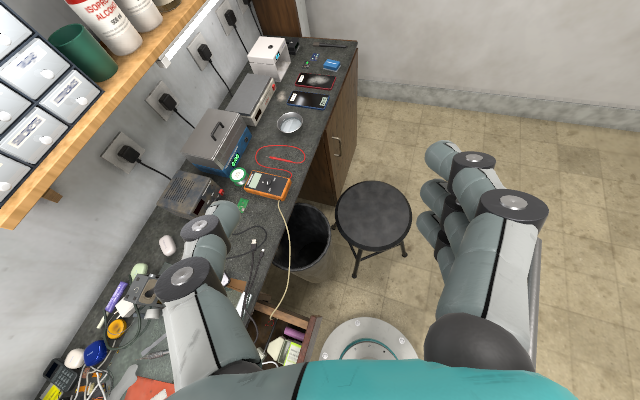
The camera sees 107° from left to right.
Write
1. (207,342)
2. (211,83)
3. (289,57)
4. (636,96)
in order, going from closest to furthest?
(207,342), (211,83), (289,57), (636,96)

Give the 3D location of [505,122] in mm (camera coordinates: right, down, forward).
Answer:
(1254, -524, 1619)

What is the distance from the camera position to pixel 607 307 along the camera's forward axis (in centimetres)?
112.4

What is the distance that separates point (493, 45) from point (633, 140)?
1.075 m

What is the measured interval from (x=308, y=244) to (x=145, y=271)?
2.752ft

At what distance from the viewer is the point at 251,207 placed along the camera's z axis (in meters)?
0.733

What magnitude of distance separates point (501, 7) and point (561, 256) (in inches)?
50.49

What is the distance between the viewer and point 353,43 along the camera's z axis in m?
0.999

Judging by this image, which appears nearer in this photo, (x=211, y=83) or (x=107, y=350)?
(x=107, y=350)

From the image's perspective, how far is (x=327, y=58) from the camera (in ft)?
3.215

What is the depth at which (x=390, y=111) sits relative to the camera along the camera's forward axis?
1.787 metres

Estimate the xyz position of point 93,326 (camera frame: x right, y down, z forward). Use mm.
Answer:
(-608, 340, 643)

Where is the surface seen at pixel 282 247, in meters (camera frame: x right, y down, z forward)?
(-0.176, 0.223, 1.122)

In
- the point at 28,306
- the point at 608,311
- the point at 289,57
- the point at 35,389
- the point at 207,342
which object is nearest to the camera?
the point at 207,342

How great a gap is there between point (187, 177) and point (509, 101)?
6.272 ft

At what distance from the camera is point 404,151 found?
162.5cm

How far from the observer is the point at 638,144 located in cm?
143.5

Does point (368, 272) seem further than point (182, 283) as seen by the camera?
Yes

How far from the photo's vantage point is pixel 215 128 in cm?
69.9

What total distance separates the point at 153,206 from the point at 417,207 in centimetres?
131.5

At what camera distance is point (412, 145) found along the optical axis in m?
1.637

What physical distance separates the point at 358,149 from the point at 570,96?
4.161 ft

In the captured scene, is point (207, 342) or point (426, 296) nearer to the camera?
point (207, 342)
